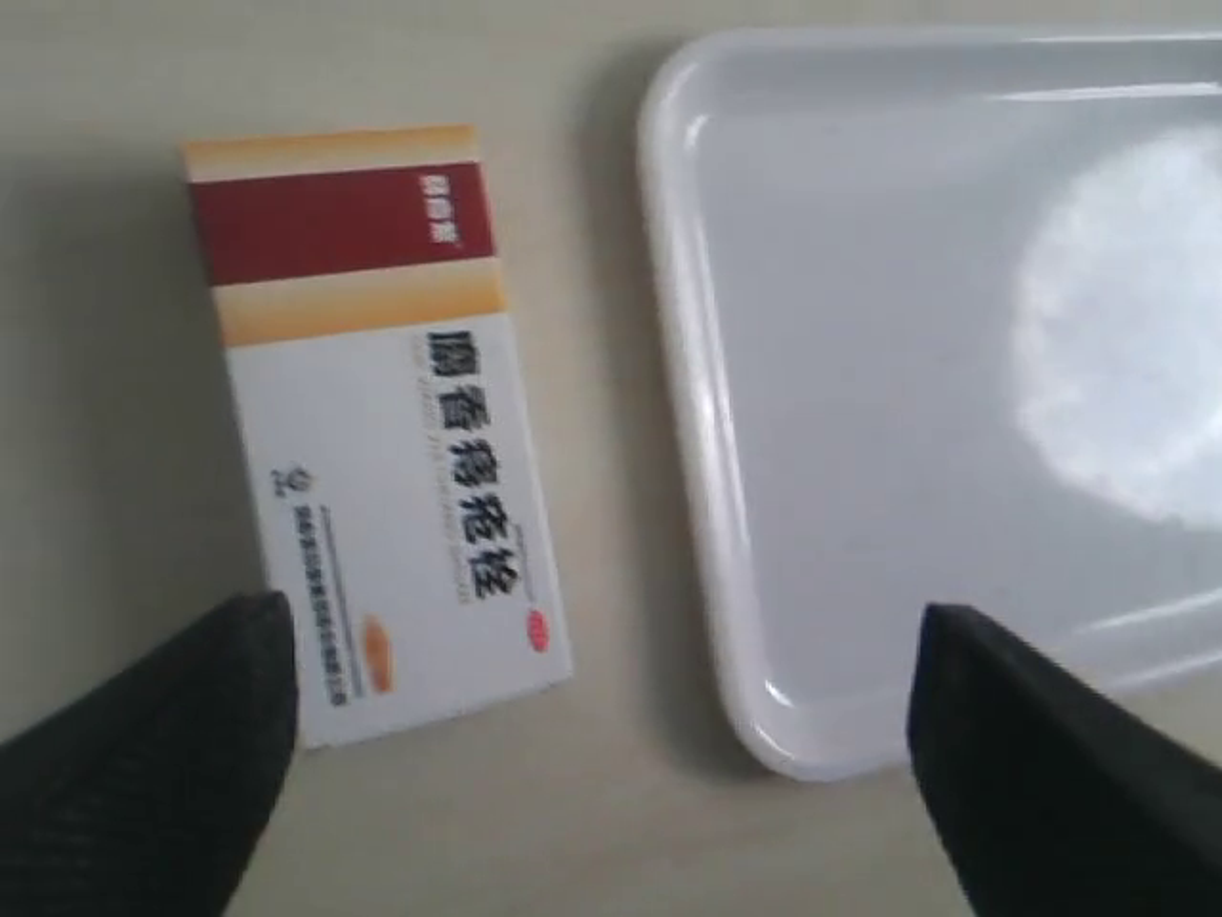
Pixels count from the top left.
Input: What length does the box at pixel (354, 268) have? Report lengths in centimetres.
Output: 12.2 cm.
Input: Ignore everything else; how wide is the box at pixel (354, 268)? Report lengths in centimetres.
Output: 5.7 cm.
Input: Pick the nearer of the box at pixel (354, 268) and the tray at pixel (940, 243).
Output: The box.
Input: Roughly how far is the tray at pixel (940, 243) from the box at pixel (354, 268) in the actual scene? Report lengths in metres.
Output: 0.168 m.
